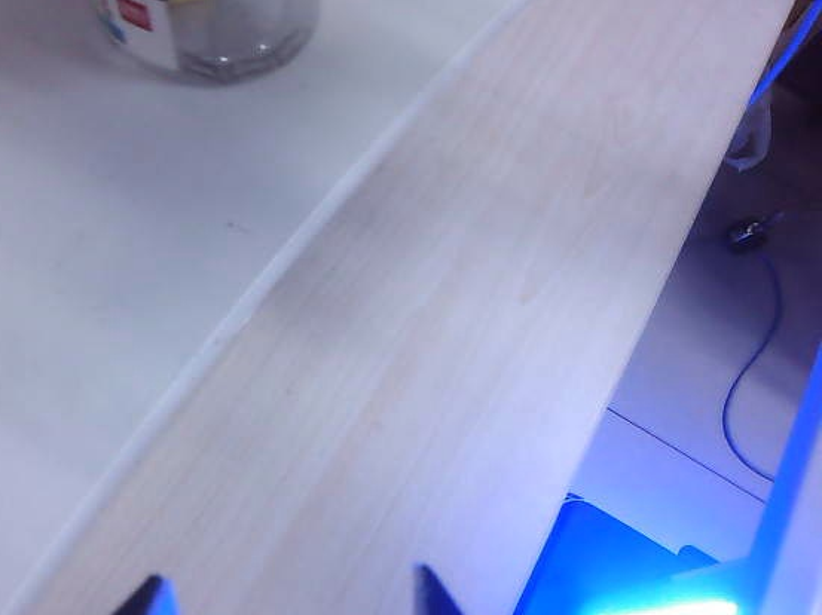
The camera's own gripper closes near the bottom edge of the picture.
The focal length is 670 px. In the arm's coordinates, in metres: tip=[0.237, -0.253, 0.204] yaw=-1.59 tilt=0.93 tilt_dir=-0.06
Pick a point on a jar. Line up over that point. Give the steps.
Jar: pixel (222, 21)
Spot straight below the gripper: (305, 613)
Gap right in the image ≈ -0.042 m
Gap up in the image ≈ 0.206 m
Image right, in the arm's axes = (cos(yaw), sin(yaw)) = (cos(-1.59), sin(-1.59)) = (-0.019, -1.000)
Image up, in the arm's axes = (-sin(yaw), cos(yaw)) = (1.000, -0.019)
Move = gap right × image right + gap up × image up = -0.042 × (-0.019, -1.000) + 0.206 × (1.000, -0.019) = (0.207, 0.038) m
Goal = tip + move = (0.237, -0.253) + (0.207, 0.038) = (0.444, -0.215) m
Length of the move = √(0.207² + 0.038²) = 0.210 m
Already lined up (within 0.02 m)? 0.210 ≥ 0.02, so no
